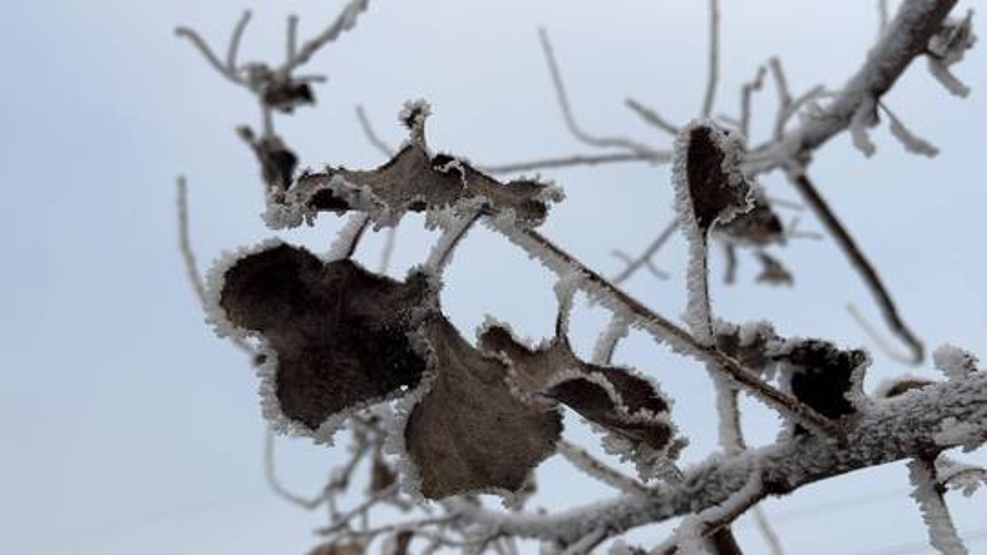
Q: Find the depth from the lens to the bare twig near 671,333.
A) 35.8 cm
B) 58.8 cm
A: A
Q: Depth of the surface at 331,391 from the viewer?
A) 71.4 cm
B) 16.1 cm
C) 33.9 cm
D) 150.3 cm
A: C
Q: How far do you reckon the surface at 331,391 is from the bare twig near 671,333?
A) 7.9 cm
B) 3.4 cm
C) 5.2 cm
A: A
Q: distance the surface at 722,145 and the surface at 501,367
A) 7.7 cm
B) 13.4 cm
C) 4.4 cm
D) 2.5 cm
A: A
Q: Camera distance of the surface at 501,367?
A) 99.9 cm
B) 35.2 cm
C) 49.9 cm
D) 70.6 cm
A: B
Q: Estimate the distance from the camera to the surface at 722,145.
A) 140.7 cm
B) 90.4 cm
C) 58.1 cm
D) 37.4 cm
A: D
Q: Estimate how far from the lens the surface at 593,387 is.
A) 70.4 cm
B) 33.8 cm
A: B
